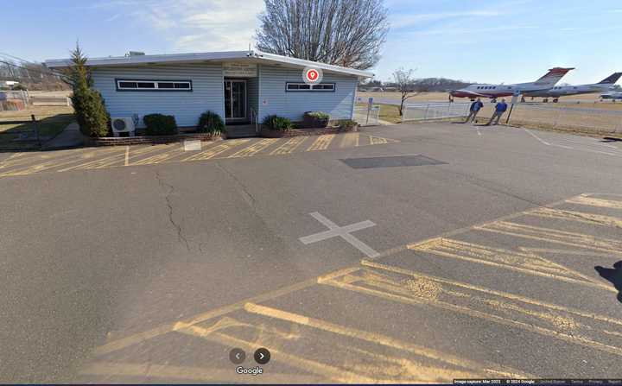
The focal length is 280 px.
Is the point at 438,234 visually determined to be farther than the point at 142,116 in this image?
No

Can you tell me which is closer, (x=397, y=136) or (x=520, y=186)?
(x=520, y=186)

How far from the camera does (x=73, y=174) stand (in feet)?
21.9

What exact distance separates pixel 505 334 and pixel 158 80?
12462 millimetres

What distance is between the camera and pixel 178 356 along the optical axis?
216 cm

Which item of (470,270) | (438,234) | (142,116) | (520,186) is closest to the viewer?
(470,270)

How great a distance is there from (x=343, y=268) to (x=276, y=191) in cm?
291

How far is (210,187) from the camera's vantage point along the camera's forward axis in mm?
5914

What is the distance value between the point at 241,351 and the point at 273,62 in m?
11.7

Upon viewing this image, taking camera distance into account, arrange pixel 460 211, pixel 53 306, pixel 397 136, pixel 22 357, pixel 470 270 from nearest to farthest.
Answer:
pixel 22 357 < pixel 53 306 < pixel 470 270 < pixel 460 211 < pixel 397 136

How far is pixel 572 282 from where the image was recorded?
3.19 meters

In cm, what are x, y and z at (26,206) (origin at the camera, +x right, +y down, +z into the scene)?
(-493, 24, 481)

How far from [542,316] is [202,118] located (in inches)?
468

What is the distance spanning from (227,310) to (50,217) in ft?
12.8

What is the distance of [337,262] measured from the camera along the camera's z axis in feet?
11.4

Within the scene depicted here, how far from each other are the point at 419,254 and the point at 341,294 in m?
1.38

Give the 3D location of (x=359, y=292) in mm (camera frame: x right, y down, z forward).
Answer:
(516, 1051, 2938)

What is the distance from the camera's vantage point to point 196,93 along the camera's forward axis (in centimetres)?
1145

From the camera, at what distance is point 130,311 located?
8.48ft

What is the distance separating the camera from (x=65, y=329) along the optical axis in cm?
238

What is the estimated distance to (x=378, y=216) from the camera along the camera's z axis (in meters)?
4.82

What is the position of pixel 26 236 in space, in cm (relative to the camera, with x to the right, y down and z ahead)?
(-395, 60, 386)
